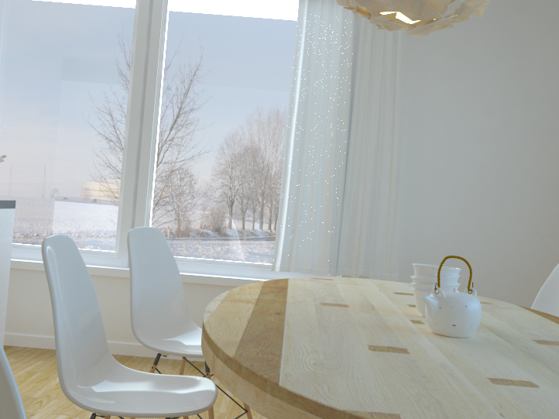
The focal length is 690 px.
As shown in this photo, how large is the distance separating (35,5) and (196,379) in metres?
3.27

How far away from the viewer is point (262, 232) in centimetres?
445

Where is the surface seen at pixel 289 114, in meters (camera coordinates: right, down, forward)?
(0.06, -0.60, 4.33)

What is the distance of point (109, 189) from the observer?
447 centimetres

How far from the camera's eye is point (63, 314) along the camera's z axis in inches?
76.6

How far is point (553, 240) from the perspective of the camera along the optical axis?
4.32 m

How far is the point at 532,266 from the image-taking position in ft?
14.2

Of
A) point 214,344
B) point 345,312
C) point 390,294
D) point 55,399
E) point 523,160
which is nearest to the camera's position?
point 214,344

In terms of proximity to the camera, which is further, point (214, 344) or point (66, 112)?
point (66, 112)

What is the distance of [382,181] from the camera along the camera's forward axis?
14.0 feet

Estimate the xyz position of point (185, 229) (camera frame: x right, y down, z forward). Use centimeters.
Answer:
(-61, 13, 446)

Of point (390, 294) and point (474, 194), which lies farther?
point (474, 194)

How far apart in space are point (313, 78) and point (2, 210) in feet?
6.57

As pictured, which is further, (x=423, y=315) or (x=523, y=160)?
(x=523, y=160)

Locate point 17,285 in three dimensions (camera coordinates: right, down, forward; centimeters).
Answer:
(-167, 48, 440)

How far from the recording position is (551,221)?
431 cm

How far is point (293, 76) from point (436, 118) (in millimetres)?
949

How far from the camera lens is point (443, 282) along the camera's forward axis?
2.07 metres

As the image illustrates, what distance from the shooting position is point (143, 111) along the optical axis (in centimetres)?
449

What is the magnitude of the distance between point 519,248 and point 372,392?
341cm

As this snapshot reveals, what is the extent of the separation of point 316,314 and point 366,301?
40 centimetres

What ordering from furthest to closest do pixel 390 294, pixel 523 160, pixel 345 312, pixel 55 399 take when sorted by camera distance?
pixel 523 160 > pixel 55 399 > pixel 390 294 > pixel 345 312

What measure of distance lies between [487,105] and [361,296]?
2.31m
